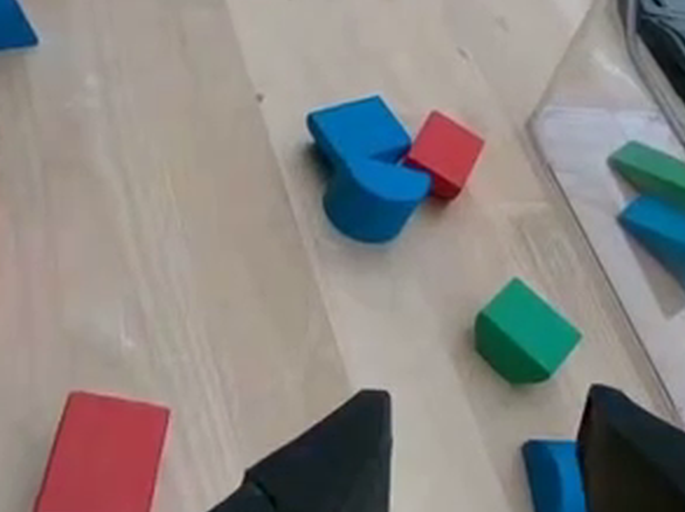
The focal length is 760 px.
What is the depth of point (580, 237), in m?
0.389
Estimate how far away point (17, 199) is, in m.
0.272
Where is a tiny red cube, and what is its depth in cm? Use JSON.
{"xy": [445, 148], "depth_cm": 34.9}
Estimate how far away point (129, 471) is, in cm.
21.7
